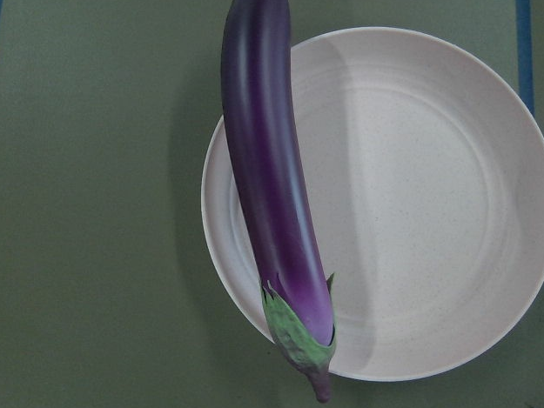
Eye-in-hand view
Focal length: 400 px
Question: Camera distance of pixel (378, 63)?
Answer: 287 millimeters

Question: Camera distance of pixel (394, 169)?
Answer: 286 millimeters

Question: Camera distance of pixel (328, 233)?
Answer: 280 millimeters

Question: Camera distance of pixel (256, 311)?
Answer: 254 millimeters

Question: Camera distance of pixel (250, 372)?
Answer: 274 millimeters

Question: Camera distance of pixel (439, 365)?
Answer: 250 millimeters

